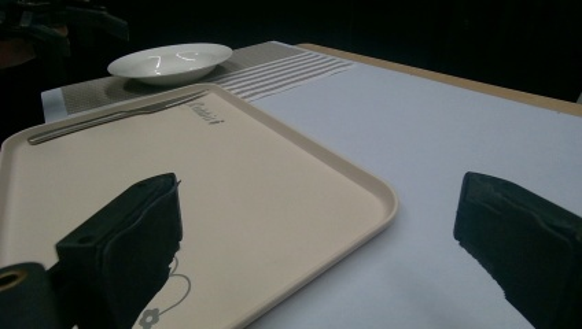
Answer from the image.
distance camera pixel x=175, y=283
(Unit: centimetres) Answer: ~18.8 cm
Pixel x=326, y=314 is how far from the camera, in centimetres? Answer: ~16.9 cm
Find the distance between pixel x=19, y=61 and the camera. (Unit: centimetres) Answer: ~40.0 cm
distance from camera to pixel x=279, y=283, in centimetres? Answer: ~18.5 cm
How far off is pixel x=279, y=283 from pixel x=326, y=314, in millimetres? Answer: ~33 mm
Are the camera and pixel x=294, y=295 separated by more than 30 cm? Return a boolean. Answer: False
